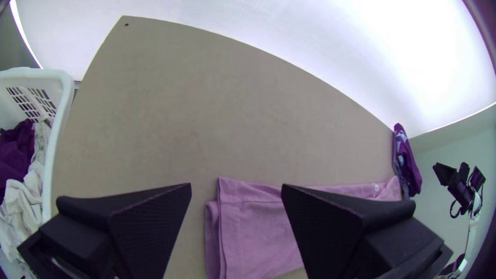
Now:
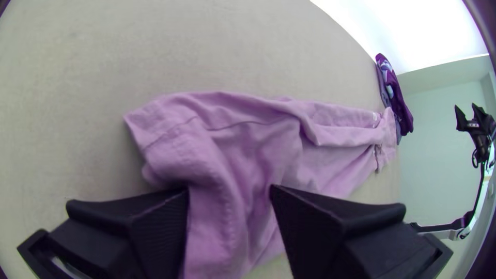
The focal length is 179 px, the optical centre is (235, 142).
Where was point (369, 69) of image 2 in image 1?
[385, 141]
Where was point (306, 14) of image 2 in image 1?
[335, 110]
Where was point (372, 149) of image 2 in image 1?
hidden
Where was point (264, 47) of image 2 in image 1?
[300, 152]
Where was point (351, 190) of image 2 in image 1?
hidden
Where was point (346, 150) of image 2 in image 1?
hidden
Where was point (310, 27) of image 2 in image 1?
[335, 123]
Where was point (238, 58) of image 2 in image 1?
[285, 162]
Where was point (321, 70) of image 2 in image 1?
[336, 159]
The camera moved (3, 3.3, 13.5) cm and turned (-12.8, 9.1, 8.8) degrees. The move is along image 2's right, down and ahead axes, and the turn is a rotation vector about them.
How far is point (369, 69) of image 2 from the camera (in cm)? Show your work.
Same point in image 1: (385, 141)
Lens distortion: too large to triangulate
Depth by eye ≈ 38.6 cm
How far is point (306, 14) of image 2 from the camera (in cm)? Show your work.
Same point in image 1: (335, 110)
Lens distortion: too large to triangulate
Depth by eye ≈ 22.7 cm
